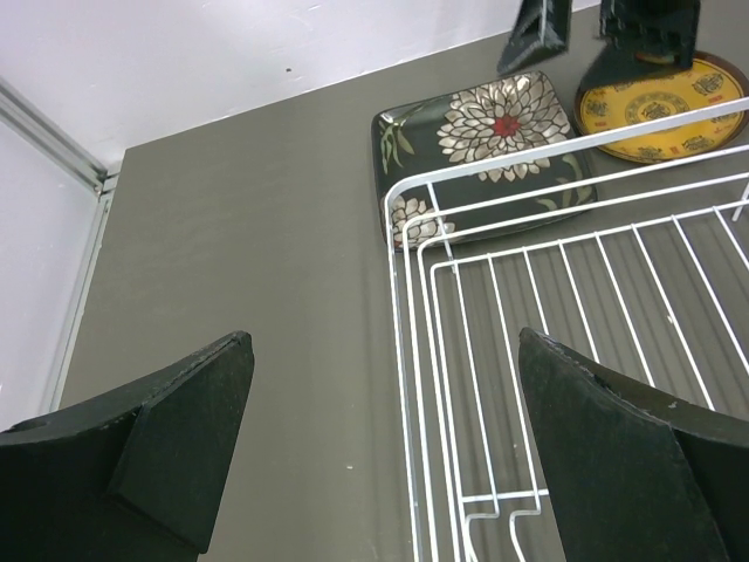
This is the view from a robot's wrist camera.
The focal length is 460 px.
Which way is the dish rack near [636, 281], left or right of the gripper jaws?
right

side-to-side offset of the floral plate near [513, 114] from fingertips
I need it in m.
right 0.136

Quick one: depth of the floral plate near [513, 114] in m? Digits only.
0.484

